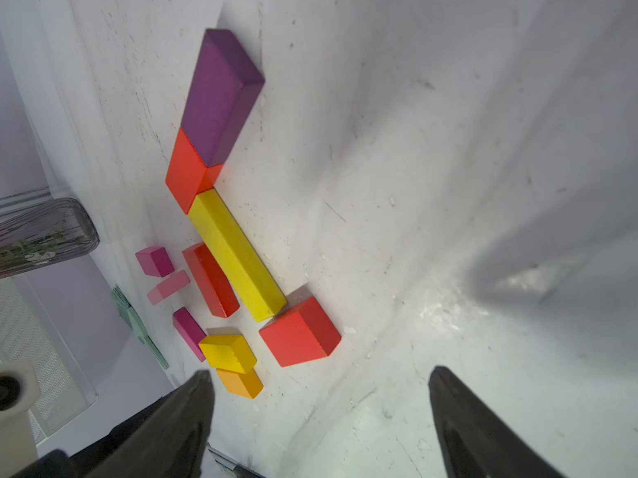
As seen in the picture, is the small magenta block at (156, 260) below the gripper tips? no
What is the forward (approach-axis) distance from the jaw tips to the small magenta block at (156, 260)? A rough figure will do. around 19 centimeters
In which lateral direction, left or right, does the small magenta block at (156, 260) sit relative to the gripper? left
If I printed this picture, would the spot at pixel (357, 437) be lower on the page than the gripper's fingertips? yes
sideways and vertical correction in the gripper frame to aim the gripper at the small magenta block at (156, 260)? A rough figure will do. 18 centimeters to the left, 8 centimeters down
